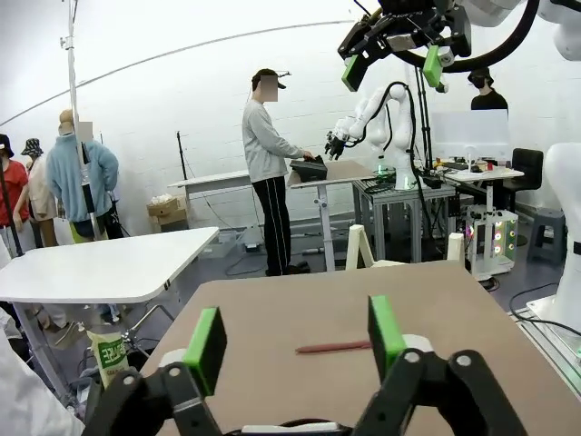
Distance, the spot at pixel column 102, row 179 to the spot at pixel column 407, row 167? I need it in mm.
Approximately 2254 millimetres

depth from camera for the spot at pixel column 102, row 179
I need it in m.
Approximately 2.233 metres

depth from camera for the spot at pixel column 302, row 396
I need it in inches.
Approximately 14.9 inches

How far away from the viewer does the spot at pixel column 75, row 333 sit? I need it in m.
Approximately 2.318 metres

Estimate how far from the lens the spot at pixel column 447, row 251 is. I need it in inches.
Approximately 93.4 inches

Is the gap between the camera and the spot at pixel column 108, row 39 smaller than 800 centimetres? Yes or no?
Yes

